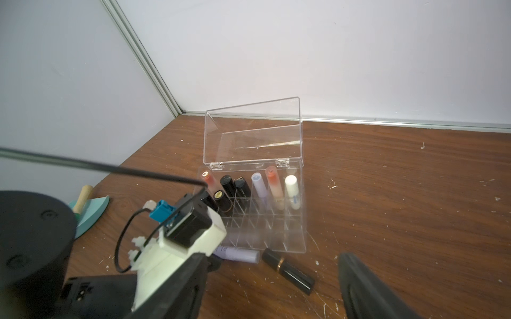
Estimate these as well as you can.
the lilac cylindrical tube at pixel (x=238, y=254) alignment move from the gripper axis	Left 42 millimeters; down 168 millimeters
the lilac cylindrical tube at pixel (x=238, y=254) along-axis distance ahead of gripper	131 millimeters
